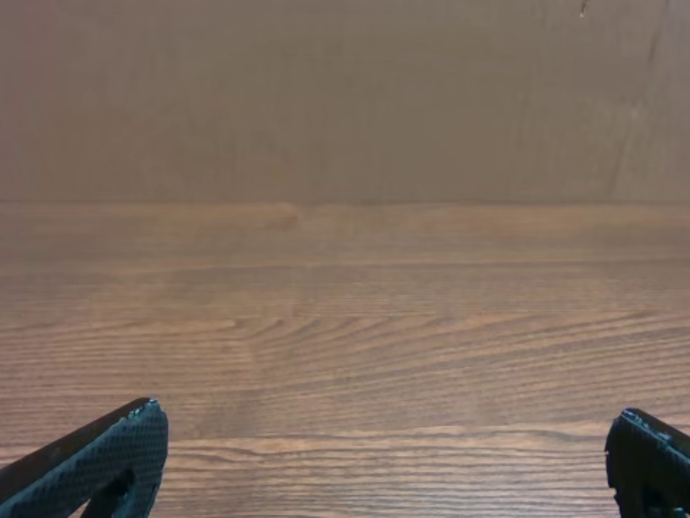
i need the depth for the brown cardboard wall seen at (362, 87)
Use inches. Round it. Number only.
21
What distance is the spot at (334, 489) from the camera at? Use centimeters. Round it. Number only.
26
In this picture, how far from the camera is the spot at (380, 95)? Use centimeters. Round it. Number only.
54
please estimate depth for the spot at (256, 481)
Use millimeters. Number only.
270
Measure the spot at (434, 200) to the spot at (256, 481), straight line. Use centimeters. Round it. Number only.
44
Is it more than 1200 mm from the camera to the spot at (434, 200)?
No.
